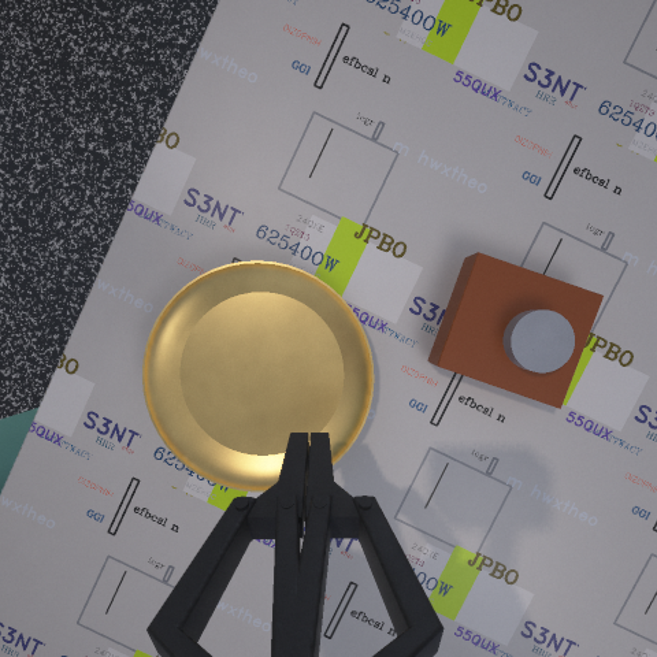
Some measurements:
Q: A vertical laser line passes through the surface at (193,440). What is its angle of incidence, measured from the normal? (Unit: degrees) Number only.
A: 27
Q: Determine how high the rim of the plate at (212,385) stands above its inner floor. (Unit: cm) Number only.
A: 1.1
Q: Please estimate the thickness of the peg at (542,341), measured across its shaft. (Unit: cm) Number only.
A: 3.3
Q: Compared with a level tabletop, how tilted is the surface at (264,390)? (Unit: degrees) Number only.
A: 0
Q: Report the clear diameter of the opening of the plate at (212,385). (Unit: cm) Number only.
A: 13.1
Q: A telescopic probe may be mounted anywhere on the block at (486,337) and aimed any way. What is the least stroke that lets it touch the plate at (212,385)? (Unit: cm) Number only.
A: 3.4
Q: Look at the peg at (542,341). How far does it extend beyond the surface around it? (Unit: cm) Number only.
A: 0.9
